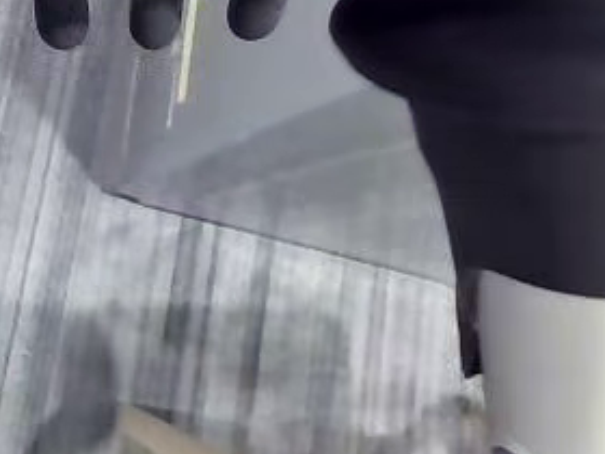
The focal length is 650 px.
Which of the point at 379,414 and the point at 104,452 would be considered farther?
the point at 379,414

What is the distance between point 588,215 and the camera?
7.5 centimetres

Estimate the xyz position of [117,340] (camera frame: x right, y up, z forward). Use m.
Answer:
(-0.170, -0.104, 0.596)

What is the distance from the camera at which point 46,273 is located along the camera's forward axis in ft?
1.85

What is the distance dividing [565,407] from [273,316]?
1.912 ft

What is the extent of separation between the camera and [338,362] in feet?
2.35

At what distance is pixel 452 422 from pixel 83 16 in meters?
0.71

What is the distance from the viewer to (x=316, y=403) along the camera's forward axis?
0.70m

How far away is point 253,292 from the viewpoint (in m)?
0.67

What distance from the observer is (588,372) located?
9.6 cm

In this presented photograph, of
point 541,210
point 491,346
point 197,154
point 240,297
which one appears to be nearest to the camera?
point 541,210

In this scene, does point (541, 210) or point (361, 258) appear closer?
point (541, 210)

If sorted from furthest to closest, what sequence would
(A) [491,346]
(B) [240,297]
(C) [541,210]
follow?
(B) [240,297] > (A) [491,346] > (C) [541,210]

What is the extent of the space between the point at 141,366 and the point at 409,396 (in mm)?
303

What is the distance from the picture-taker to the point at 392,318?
2.482ft

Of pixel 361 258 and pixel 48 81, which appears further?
pixel 361 258

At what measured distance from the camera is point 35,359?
1.835 feet

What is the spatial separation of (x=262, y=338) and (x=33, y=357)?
22.3cm

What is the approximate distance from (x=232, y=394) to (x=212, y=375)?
0.03 meters

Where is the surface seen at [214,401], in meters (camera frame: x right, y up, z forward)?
(-0.086, -0.163, 0.642)

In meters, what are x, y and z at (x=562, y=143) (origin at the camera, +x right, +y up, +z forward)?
(0.025, 0.008, 0.069)

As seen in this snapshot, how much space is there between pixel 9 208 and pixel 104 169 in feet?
0.31

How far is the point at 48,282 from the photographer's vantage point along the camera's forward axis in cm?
56.4
